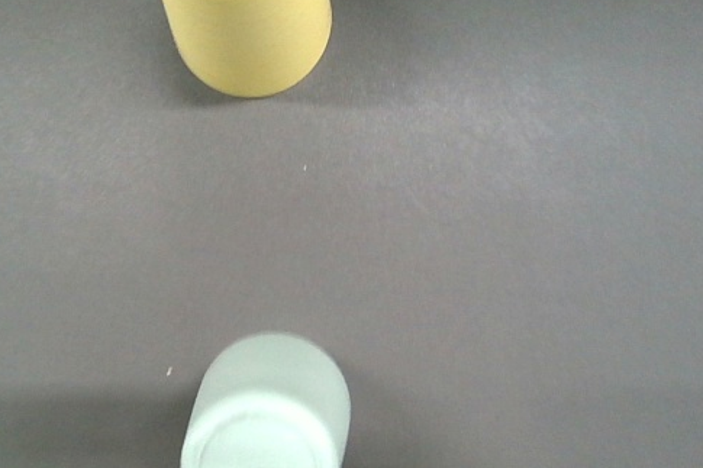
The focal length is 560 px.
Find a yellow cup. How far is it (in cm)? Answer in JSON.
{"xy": [245, 19], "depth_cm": 20.5}
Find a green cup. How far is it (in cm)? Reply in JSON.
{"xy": [265, 441], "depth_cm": 18.3}
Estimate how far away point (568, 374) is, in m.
0.278
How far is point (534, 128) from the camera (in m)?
0.270
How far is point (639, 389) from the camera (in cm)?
27.9
